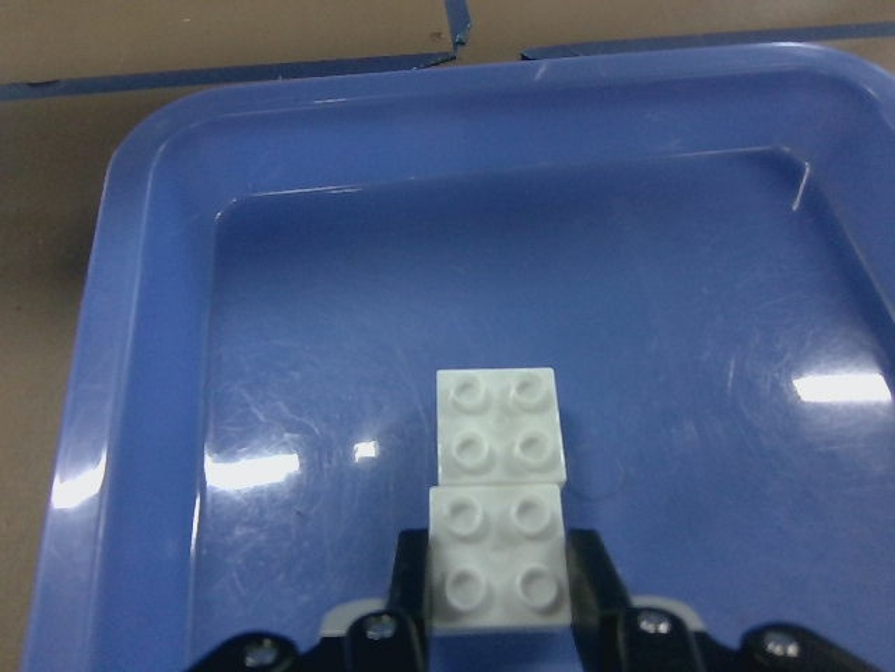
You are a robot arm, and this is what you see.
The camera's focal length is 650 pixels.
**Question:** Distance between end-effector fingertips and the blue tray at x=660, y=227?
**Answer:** 13.3 cm

